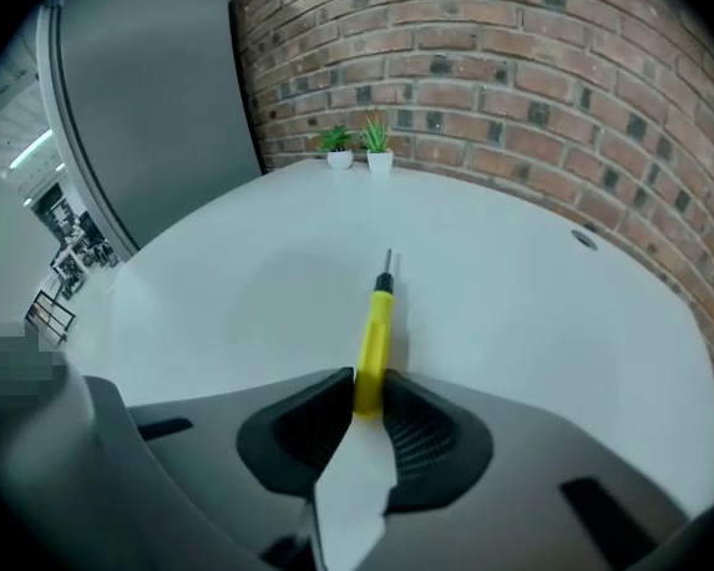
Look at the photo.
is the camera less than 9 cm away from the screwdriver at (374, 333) no
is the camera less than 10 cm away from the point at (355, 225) no
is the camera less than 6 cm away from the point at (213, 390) no
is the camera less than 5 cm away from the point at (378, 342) no
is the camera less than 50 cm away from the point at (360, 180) yes
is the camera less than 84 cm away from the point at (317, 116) yes
